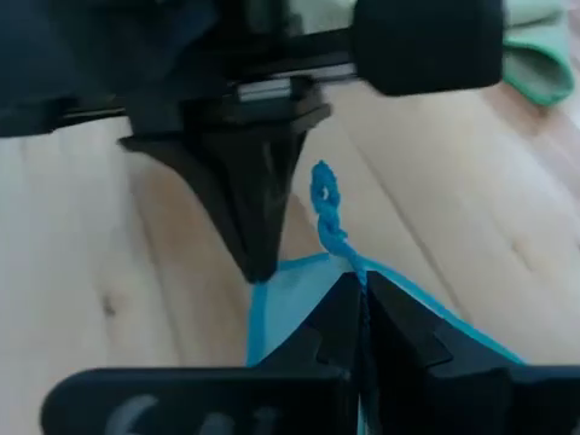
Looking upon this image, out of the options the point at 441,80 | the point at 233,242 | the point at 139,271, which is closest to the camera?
the point at 441,80

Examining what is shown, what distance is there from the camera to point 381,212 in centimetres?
20.1

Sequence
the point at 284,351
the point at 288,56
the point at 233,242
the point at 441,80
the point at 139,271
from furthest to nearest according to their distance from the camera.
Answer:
the point at 139,271 > the point at 233,242 > the point at 288,56 > the point at 441,80 > the point at 284,351

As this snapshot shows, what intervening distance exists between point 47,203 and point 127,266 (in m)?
0.060

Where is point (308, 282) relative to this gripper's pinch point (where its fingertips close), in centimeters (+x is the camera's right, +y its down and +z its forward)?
(-1.0, 1.0, 7.5)

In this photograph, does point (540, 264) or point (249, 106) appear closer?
point (249, 106)

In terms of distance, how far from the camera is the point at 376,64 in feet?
0.331

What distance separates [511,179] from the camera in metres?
0.207

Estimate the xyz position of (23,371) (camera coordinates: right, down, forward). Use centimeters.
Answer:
(-11.1, 6.5, 17.2)

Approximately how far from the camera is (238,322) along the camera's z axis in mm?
177

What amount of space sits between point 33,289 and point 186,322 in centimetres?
7.5

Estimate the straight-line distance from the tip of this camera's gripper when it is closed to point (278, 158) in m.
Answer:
0.073

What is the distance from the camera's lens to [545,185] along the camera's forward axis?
20.4cm

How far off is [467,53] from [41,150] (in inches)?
9.03

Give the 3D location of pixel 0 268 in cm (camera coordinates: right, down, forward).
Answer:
(-13.7, 2.4, 19.6)

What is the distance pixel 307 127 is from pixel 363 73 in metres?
0.039

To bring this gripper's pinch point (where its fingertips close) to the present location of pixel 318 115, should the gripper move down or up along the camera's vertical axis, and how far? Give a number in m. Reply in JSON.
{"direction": "up", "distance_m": 0.059}

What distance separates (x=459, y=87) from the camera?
0.096 meters

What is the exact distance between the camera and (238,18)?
0.118 metres

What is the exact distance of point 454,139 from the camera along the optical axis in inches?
8.74

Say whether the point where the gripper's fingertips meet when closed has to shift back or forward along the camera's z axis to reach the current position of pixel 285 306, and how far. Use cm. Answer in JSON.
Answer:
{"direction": "forward", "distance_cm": 7.0}

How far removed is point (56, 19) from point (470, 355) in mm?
95

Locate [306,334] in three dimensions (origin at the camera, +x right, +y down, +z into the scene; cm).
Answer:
(0.3, 2.0, 6.8)

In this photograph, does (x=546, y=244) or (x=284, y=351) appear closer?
(x=284, y=351)

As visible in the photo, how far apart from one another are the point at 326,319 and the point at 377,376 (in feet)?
0.073

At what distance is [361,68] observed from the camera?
10.3 cm

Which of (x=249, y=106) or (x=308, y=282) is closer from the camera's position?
(x=249, y=106)
